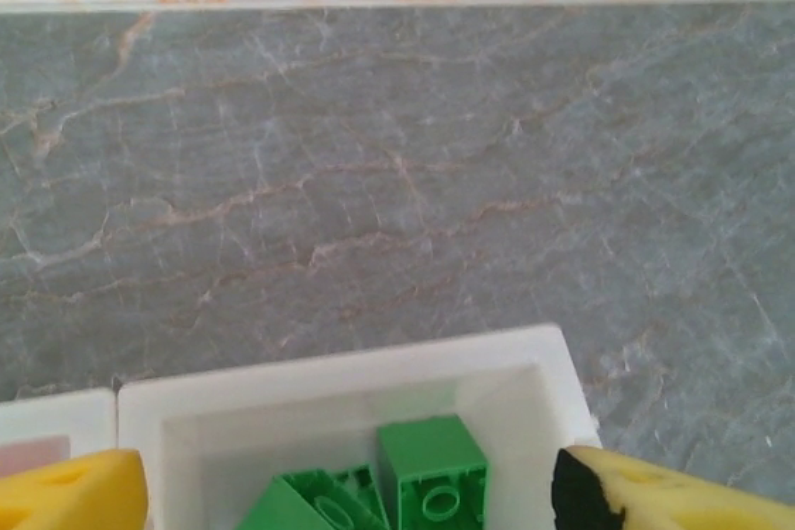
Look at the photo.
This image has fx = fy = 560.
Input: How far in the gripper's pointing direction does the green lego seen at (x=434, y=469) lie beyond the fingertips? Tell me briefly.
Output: About 0.066 metres, forward only.
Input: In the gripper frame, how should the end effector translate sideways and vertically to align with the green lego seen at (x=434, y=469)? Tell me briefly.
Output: You'd move 0.030 metres right and 0.064 metres down.
